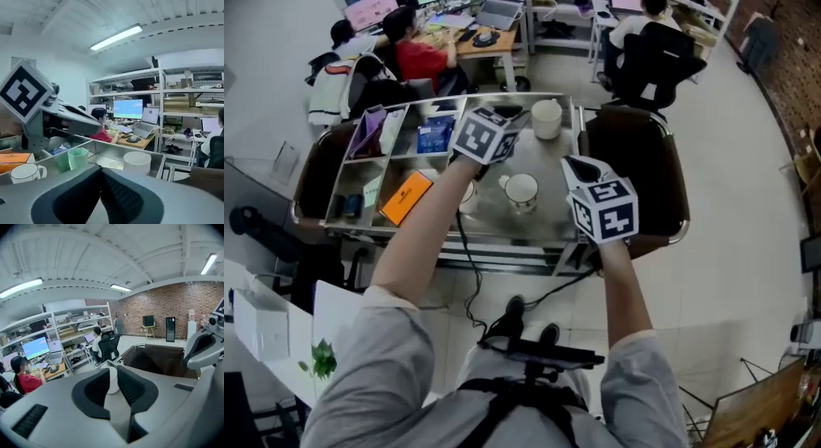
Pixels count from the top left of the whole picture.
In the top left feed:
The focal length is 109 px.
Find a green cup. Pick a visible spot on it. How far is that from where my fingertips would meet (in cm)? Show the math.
Where the fingertips would meet: pixel (93, 164), depth: about 10.7 cm
Green cup: pixel (78, 158), depth: about 34.4 cm
Ahead = object depth - fingertip depth = 34.4 - 10.7 = 23.7 cm
Right of the fingertips: about -6.7 cm
Down from the fingertips: about 9.8 cm
Straight-line distance = sqrt(ahead^2 + right^2 + down^2) = sqrt(23.7^2 + (-6.7)^2 + 9.8^2) = 26.5 cm
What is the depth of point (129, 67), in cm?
358.5
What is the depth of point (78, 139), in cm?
61.0
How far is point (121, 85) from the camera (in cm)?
363.4
